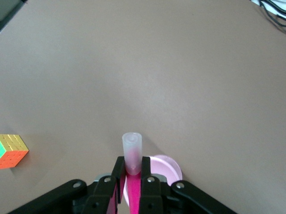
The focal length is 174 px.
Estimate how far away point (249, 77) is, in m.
0.324
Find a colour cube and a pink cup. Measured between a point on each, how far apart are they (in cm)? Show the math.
Colour cube: at (13, 150), depth ≈ 39.9 cm
Pink cup: at (169, 165), depth ≈ 24.1 cm
Gap across the image ≈ 34.0 cm
Depth gap = 39.9 − 24.1 = 15.8 cm
Distance = √(gap across the image² + depth gap²) = √(34.0² + 15.8²) = 37.5 cm
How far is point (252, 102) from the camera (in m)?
0.315
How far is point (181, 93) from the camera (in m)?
0.354
